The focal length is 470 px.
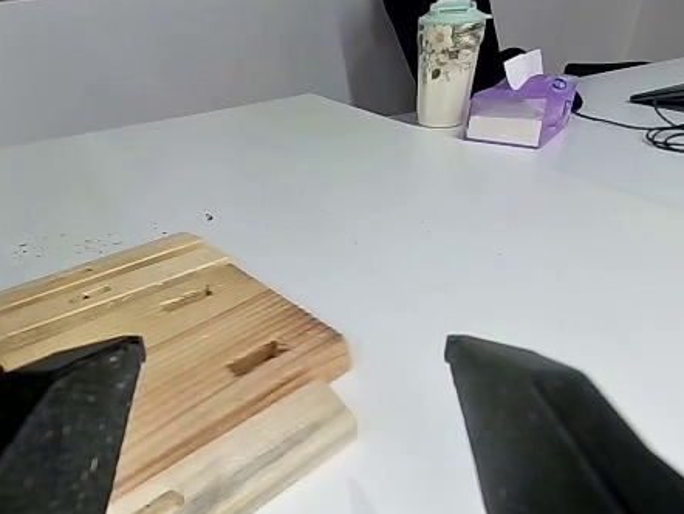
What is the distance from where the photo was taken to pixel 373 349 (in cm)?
29.4

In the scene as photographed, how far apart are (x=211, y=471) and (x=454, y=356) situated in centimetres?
14.6

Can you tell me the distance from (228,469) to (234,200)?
0.371 metres

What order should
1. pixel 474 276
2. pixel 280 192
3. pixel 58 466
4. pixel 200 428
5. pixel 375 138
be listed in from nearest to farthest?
pixel 58 466, pixel 200 428, pixel 474 276, pixel 280 192, pixel 375 138

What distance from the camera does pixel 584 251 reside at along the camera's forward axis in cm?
39.9

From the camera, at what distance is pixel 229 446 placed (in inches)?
8.13

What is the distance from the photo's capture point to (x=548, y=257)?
0.390 meters

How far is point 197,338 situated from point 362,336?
0.348ft

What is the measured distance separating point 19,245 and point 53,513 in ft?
1.560

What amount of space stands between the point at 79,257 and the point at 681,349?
0.462m

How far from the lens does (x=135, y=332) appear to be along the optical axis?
0.283m

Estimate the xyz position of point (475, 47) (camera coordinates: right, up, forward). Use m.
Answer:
(0.180, 0.281, 0.704)

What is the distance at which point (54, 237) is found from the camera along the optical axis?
457mm

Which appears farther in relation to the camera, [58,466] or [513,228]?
[513,228]

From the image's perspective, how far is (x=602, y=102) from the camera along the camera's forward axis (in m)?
0.806

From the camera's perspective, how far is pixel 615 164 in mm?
570

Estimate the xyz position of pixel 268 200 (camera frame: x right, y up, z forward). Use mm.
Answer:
(-81, 61, 521)

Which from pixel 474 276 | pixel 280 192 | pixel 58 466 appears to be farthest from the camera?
pixel 280 192

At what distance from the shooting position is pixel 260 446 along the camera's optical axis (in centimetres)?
20.7

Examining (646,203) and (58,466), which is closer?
(58,466)

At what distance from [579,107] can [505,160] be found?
0.895 feet

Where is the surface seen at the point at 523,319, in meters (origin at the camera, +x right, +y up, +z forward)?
(0.120, -0.043, 0.319)

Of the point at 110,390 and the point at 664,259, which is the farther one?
the point at 664,259
